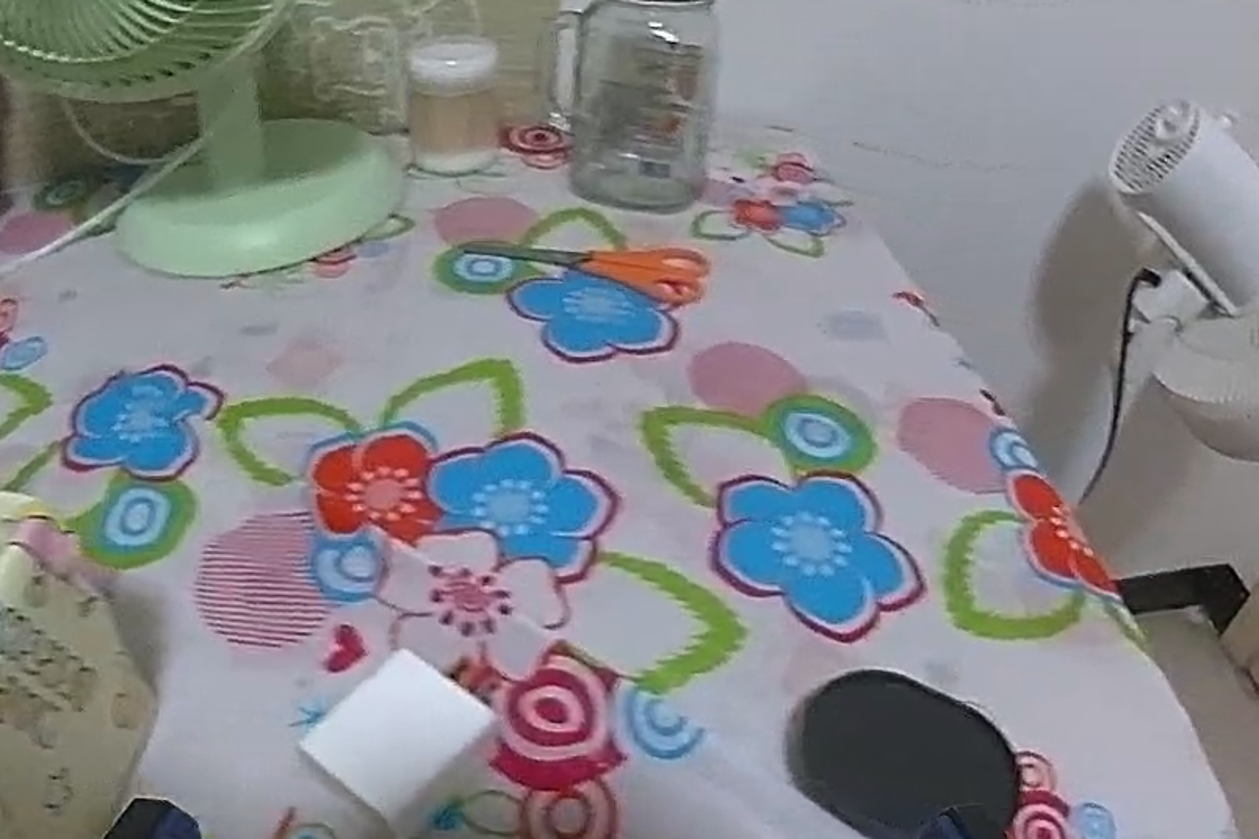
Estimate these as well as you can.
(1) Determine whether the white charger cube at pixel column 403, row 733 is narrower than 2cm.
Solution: No
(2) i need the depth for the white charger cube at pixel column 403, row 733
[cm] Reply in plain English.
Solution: The z-distance from the camera to the white charger cube at pixel column 403, row 733 is 27cm.
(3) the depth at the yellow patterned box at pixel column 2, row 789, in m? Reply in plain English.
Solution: In this image, the depth of the yellow patterned box at pixel column 2, row 789 is roughly 0.20m.
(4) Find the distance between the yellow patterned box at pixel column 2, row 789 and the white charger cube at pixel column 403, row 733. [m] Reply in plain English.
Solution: As the crow flies, the yellow patterned box at pixel column 2, row 789 to the white charger cube at pixel column 403, row 733 is 0.11m.
